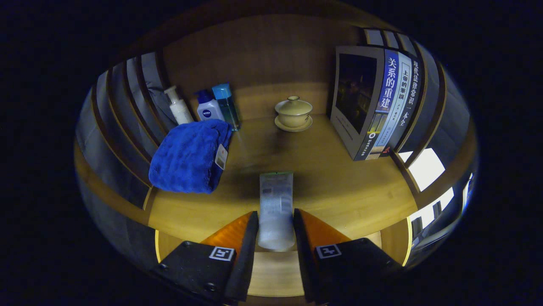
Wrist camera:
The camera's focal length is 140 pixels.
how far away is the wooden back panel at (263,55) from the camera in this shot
0.232 m
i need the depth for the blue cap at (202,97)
0.262 m
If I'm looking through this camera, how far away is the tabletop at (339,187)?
0.206 m
